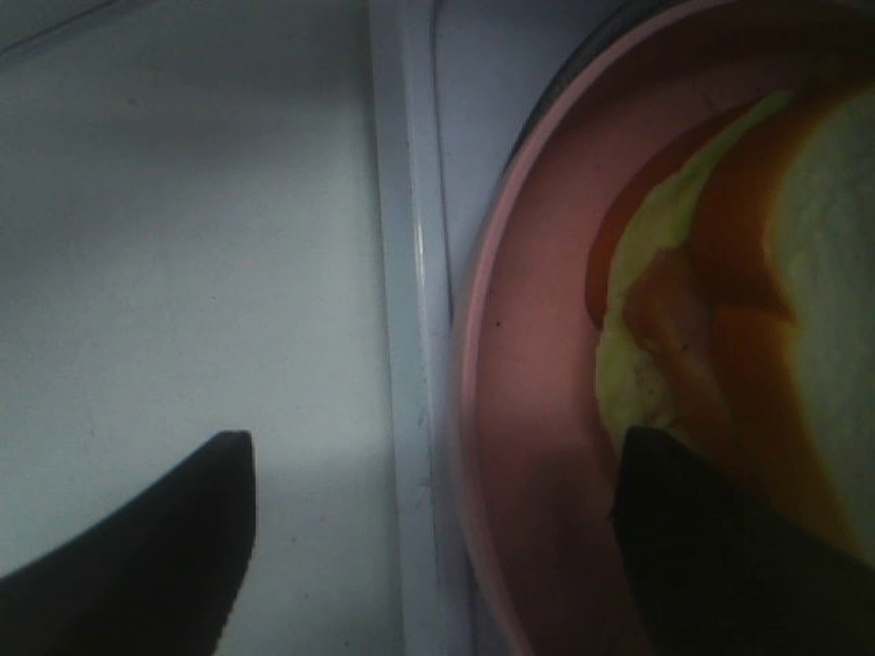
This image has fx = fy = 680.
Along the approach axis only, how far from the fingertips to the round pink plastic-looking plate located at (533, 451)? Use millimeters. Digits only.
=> 44
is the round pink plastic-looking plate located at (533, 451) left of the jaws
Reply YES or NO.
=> NO
